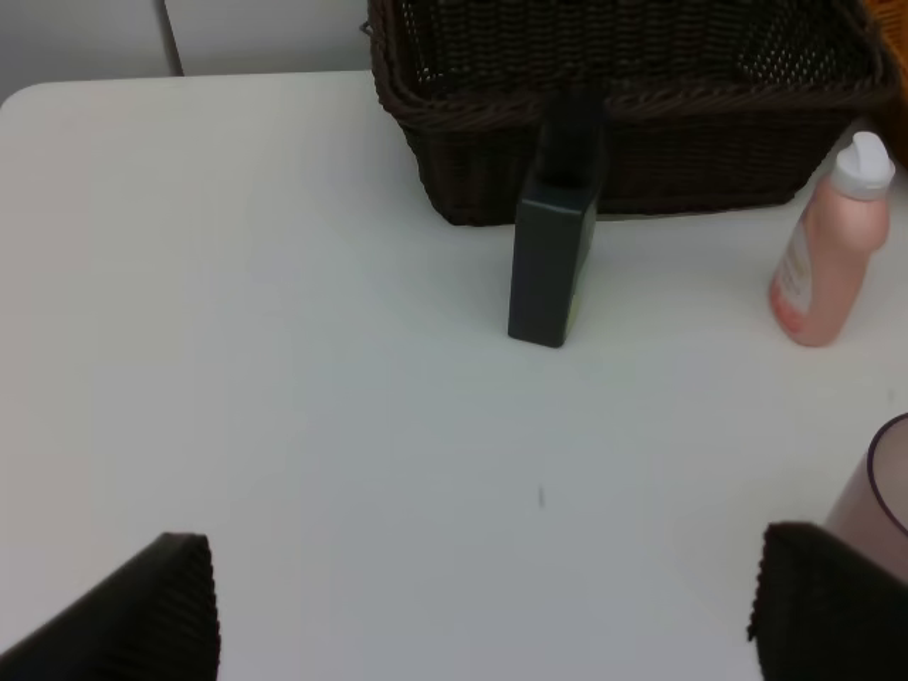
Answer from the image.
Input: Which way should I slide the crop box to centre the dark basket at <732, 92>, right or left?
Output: right
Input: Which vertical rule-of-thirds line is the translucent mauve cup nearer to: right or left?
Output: right
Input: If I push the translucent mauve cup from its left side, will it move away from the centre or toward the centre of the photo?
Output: away from the centre
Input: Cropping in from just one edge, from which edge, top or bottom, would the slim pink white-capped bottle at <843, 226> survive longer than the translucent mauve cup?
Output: bottom
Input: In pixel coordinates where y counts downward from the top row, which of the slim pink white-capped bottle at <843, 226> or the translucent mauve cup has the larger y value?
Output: the translucent mauve cup
